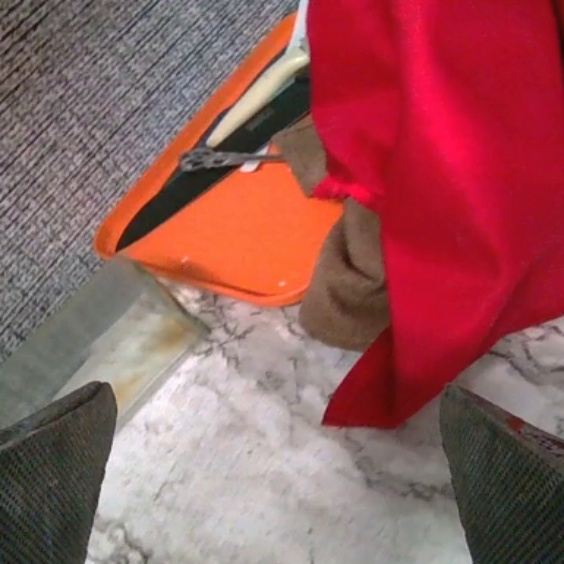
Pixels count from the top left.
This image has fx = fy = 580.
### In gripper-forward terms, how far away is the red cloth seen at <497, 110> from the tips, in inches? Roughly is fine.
4in

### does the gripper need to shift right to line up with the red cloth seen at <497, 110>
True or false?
true

